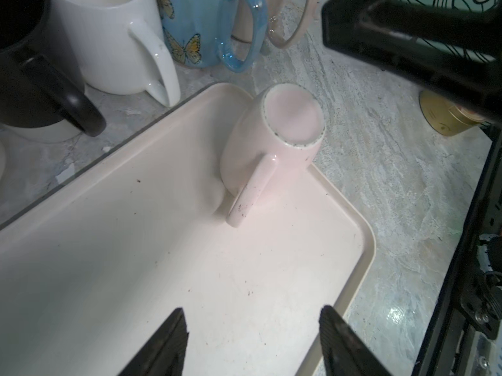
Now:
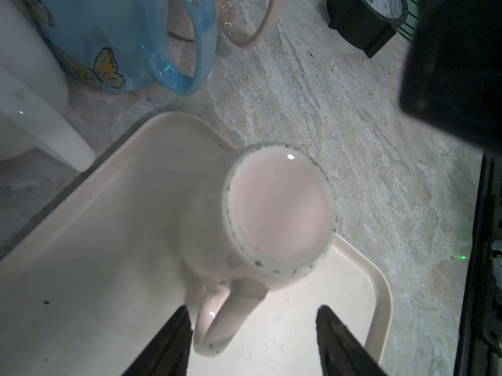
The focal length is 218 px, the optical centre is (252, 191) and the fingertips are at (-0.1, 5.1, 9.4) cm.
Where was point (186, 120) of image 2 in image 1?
[235, 89]
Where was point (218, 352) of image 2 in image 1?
[243, 215]
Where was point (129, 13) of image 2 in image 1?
[213, 14]
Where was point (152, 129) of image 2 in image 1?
[213, 91]
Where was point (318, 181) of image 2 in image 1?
[314, 104]
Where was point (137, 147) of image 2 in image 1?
[202, 102]
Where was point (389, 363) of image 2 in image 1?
[368, 298]
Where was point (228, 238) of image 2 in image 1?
[261, 119]
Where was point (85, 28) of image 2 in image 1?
[186, 21]
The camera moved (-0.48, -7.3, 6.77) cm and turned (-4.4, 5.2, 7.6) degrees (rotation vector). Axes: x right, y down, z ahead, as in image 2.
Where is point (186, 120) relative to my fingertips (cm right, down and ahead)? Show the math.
Same point in image 1: (235, 89)
Lens distortion: small, but non-square pixels can throw off triangulation
Depth by eye ≈ 18.2 cm
Right of the camera ≈ -5.5 cm
Down from the camera ≈ -5.6 cm
From the fingertips = (right, down, depth) − fingertips = (-5.5, -5.6, 18.2) − (-0.1, 5.1, 9.4) = (-5.4, -10.7, 8.8) cm
Between the fingers? no
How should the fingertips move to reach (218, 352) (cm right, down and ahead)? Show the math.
Same point in image 1: (243, 215)
Lens distortion: small
With the camera's turn undone = (243, 215) rotated by (4.4, -5.2, -7.6) degrees = (225, 201)
Shift in y = 201 − 352 = -151 px
Pixels from centre = 201 − 191 = 10 px
Depth = (focal length × move down − pixels from centre × move ahead) / shift = (218 × (-7.3) − 10 × 6.77) / (-151) = (-1591.4 − 67.7) / (-151) = -1659.1 / (-151) = 11.0 cm
Right of the camera ≈ -1.7 cm
Down from the camera ≈ 7.6 cm
From the fingertips = (right, down, depth) − fingertips = (-1.7, 7.6, 11.0) − (-0.1, 5.1, 9.4) = (-1.6, 2.5, 1.6) cm
Between the fingers? no
